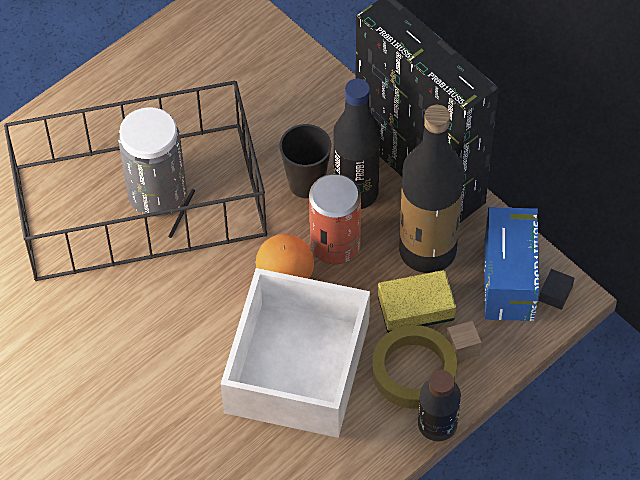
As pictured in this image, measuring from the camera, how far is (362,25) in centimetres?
245.7

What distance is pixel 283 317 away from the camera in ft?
8.27

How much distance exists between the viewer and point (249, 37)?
108.83 inches

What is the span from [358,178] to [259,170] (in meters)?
0.17

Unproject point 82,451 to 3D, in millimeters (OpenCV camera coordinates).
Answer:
(-294, 262, 2425)

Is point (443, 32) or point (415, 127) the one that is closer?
point (415, 127)

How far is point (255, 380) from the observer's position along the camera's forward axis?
8.108 ft

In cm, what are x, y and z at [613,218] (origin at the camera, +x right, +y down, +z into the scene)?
(47.5, -3.5, 316.8)

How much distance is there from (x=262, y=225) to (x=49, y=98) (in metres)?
0.37

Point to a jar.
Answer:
(152, 161)

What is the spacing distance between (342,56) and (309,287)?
4.129 ft

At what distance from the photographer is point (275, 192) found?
2625 millimetres

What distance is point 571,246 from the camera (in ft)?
10.96

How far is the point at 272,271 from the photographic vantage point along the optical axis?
2.49 m

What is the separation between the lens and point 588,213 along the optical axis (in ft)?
10.57

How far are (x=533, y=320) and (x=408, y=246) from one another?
18.6 centimetres

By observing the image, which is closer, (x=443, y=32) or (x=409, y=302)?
(x=409, y=302)

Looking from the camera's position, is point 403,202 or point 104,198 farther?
point 104,198
